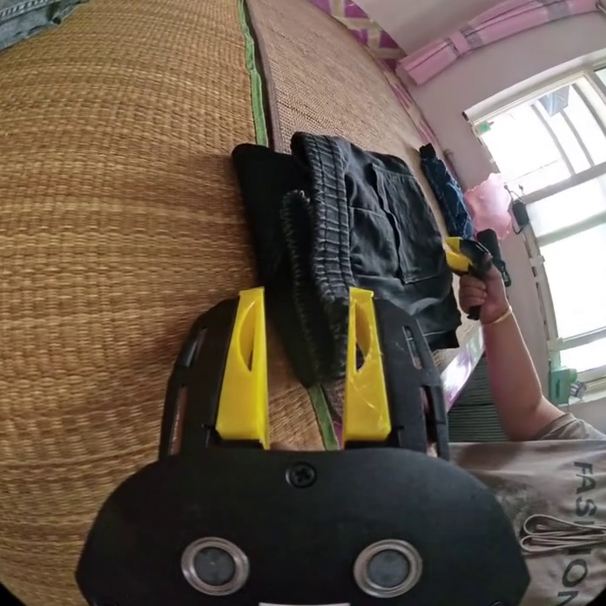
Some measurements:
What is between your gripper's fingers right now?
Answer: The elastic waistband of a dark piece of clothing is between the fingers.
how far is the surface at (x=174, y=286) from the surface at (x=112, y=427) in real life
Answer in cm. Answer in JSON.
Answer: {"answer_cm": 14.8}
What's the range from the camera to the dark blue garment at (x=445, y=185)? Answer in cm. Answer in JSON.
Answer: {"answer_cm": 97.3}
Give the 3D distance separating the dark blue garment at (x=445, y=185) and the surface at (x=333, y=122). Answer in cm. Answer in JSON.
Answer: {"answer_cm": 74.1}
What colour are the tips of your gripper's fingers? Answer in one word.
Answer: Yellow
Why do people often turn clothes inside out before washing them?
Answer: To protect colours from fading
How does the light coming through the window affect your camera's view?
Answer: The window is very bright and looks washed out compared with the rest of the room.
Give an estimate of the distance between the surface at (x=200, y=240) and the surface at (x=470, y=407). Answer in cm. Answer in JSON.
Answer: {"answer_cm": 282.8}
